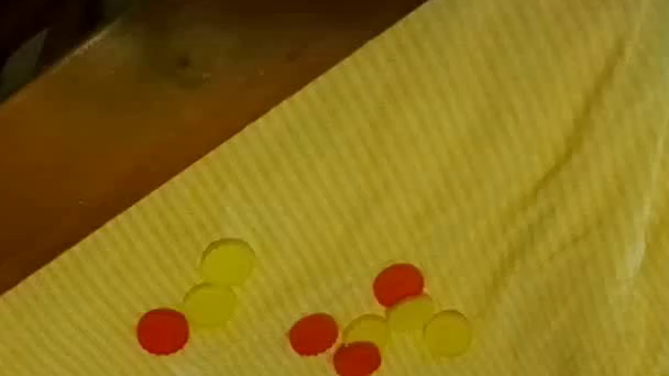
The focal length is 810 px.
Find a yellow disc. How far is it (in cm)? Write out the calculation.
Location: (226, 263)
Edge pixels: (200, 262), (254, 262)
Size in pixels = 254 - 200 = 54 px
True size ~ 3.2 cm
Depth = focal length * true size / size in pixels = 810 * 3.2 / 54 = 48.0 cm
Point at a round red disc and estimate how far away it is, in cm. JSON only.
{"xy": [314, 332], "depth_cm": 51.7}
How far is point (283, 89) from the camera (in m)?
0.339
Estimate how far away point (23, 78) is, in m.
0.330
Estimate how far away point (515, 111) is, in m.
0.449
